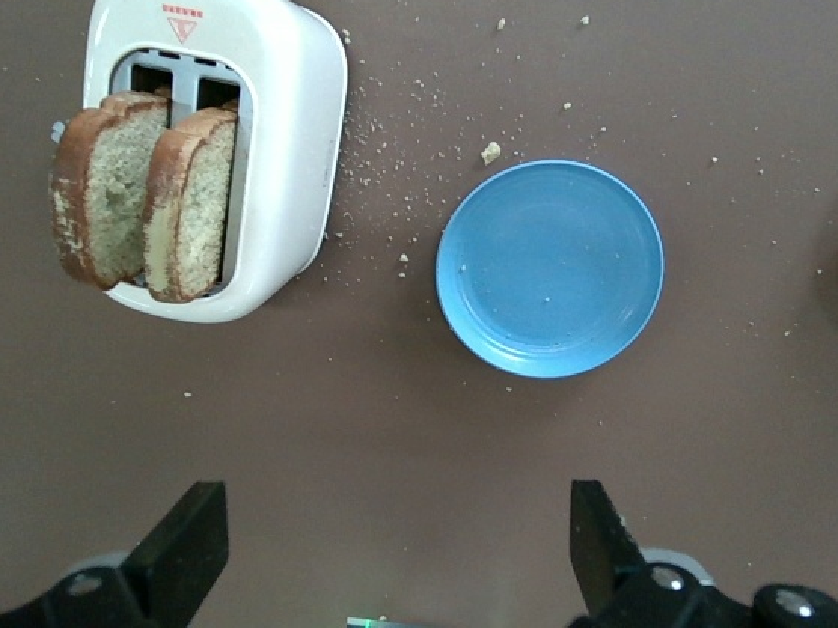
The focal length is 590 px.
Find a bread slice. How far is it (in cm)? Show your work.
Pixel: (98, 172)
Edge pixels: (86, 280), (118, 93)
Span in pixels = sqrt((118 - 86)^2 + (280 - 93)^2) = 190 px
Actual span ≈ 10.4 cm
Distance = focal length * actual span / span in pixels = 590 * 10.4 / 190 = 32.3 cm
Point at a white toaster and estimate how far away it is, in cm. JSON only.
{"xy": [216, 36], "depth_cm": 33.7}
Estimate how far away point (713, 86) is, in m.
0.485
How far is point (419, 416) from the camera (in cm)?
57.7
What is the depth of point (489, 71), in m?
0.488
